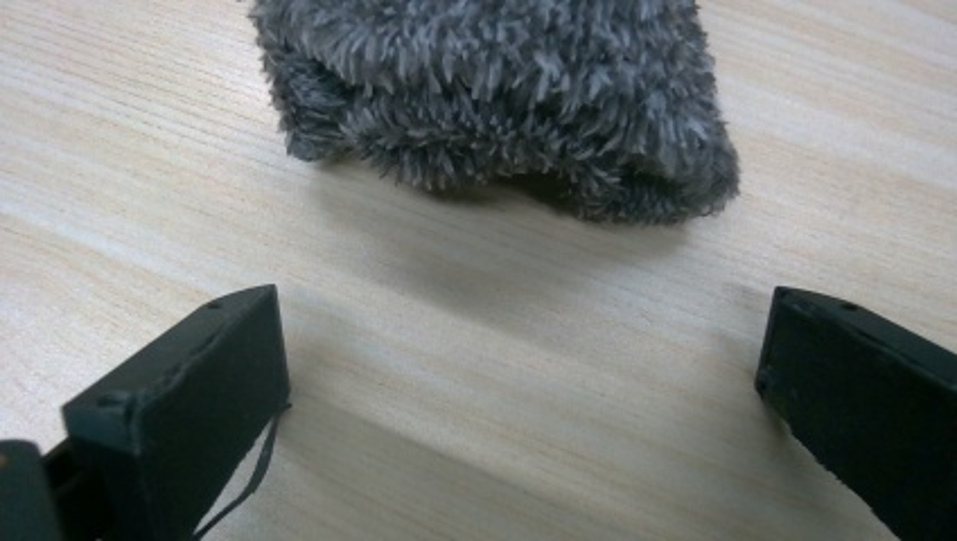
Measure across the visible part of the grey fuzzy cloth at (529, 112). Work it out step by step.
Real span ≈ 7.1 cm
Opposite edges: (278, 112), (718, 112)
Apparent span = 718 − 278 = 440 px
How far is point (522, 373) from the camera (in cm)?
9.7
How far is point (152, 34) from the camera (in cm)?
12.5
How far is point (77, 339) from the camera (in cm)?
10.0
